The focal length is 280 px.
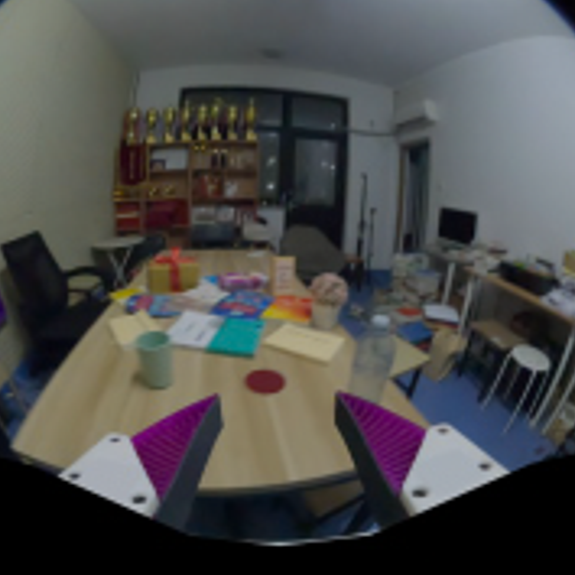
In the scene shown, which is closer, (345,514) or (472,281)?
(345,514)

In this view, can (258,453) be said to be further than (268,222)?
No

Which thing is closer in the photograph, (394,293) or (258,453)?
(258,453)

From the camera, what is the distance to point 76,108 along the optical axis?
1.537m

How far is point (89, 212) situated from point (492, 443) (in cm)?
391.6

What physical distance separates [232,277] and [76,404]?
80.0cm

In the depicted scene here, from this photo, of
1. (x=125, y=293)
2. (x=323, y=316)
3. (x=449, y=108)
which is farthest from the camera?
(x=449, y=108)

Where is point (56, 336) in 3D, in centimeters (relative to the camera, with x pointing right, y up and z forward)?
(-135.7, -28.9, 123.3)

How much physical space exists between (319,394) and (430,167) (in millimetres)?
3319

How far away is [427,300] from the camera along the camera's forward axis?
250.6cm

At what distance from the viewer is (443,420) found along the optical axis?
1.456m

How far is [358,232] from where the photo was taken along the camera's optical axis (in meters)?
4.036

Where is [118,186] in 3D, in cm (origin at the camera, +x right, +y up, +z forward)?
(-210.7, 126.6, 293.1)

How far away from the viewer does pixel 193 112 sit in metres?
2.974

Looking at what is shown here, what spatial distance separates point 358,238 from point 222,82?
116.18 inches

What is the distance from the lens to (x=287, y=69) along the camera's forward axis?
3.047 metres

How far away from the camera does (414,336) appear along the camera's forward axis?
1933mm

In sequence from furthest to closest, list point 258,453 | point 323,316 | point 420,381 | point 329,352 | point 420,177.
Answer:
point 420,177 > point 420,381 > point 323,316 > point 329,352 > point 258,453

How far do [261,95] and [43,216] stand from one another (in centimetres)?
301.5

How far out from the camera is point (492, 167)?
186.8 centimetres

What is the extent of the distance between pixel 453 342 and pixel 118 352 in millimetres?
2062

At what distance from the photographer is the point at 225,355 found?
701 millimetres

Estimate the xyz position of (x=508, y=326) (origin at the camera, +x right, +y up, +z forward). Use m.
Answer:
(1.692, -0.296, 1.651)
